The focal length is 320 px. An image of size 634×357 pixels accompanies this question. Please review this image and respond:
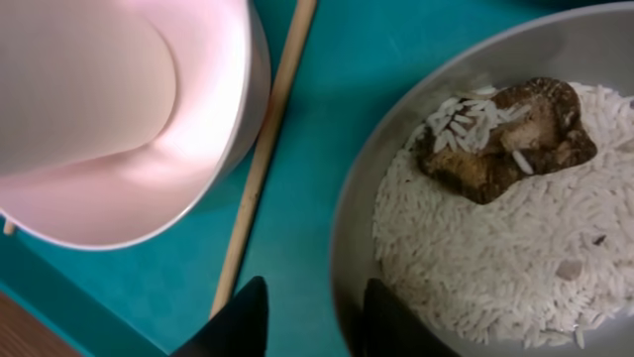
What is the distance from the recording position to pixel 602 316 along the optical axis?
4.10 inches

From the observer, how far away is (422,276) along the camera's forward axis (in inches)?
4.29

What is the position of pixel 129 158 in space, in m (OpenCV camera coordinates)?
(-0.081, -0.008, 0.139)

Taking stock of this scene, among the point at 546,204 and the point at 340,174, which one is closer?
the point at 546,204

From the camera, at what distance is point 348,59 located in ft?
0.404

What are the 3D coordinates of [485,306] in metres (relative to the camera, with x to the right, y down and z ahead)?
(0.059, 0.044, 0.109)

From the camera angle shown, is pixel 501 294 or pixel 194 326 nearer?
pixel 501 294

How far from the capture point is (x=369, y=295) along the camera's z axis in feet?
0.276

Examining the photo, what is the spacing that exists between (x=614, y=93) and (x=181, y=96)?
149 millimetres

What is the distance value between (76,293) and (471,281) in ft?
0.602

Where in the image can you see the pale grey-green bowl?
(390, 113)

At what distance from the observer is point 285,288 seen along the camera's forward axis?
14.1 centimetres

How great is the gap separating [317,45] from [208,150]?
2.42 inches

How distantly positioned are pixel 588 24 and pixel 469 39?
4.3 centimetres

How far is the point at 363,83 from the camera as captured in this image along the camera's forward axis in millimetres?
123

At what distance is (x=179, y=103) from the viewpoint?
0.445 ft

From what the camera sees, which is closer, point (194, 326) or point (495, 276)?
point (495, 276)

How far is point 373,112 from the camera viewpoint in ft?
0.404
